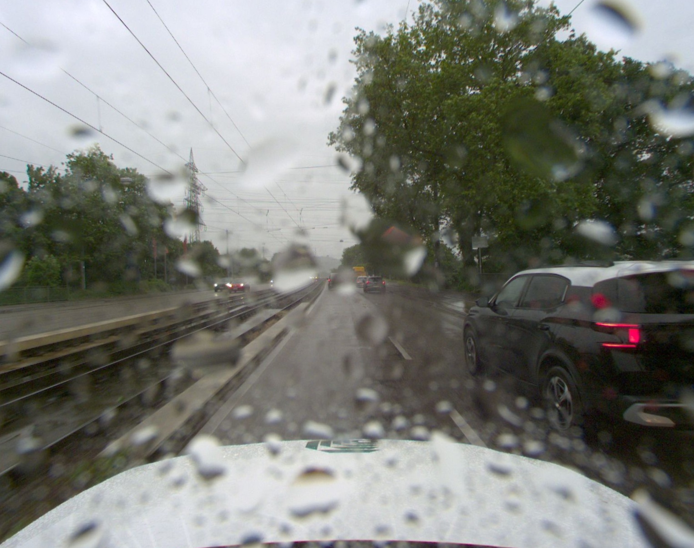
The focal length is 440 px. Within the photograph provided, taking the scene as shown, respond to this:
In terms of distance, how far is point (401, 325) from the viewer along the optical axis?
44.2 feet

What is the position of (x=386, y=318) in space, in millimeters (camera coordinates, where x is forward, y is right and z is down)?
(15584, 1394, 1536)

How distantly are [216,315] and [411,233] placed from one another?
31.7 metres

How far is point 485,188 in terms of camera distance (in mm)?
22829

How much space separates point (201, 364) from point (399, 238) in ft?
150

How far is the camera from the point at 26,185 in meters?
37.2

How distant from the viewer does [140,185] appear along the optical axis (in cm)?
4391

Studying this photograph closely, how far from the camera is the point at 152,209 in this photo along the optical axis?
4747cm

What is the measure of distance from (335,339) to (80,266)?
37177 mm

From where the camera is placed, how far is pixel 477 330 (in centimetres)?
651

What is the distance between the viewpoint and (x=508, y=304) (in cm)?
554

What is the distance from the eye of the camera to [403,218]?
1624 inches

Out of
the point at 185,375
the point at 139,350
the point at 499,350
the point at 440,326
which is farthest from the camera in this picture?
the point at 440,326

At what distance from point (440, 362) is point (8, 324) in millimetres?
17808

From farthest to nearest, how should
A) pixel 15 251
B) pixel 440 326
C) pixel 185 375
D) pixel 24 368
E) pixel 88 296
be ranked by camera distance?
pixel 88 296 > pixel 15 251 > pixel 440 326 > pixel 24 368 > pixel 185 375

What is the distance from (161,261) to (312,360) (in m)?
63.0

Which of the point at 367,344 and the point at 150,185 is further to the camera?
the point at 150,185

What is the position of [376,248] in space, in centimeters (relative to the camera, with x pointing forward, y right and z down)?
(5683, 380, -324)

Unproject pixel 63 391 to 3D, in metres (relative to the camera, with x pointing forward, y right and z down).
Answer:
(6.43, -4.19, 1.72)

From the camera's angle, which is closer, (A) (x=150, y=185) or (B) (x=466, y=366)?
(B) (x=466, y=366)

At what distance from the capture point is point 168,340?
12.1m

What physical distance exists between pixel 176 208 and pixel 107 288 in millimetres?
11386

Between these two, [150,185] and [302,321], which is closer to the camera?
[302,321]
